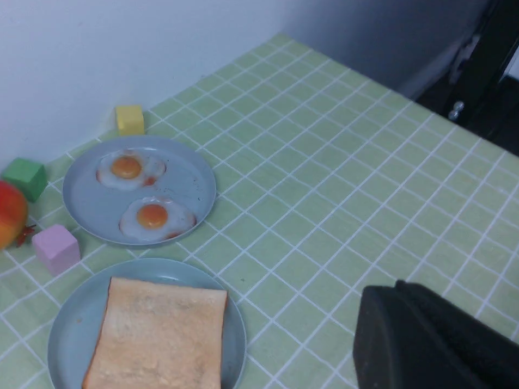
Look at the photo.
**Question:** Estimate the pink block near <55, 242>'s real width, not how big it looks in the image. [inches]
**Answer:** 1.6

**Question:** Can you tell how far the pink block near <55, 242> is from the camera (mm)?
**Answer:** 512

